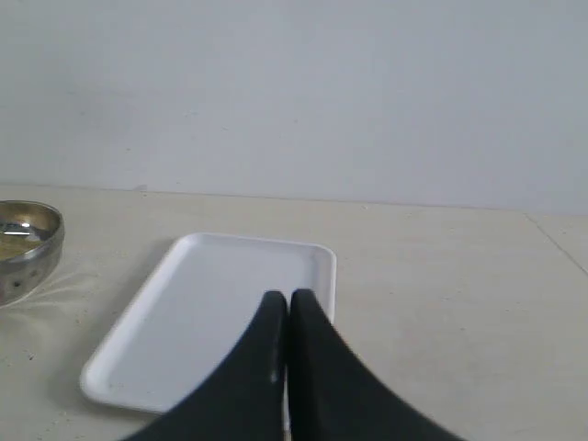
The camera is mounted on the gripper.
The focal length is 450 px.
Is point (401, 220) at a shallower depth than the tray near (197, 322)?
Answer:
Nope
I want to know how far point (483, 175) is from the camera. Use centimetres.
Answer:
67.9 cm
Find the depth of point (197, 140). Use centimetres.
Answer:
66.9 cm
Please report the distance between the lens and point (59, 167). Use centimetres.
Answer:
69.9 cm
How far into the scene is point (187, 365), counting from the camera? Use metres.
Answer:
0.388 m
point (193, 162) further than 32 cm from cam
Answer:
Yep
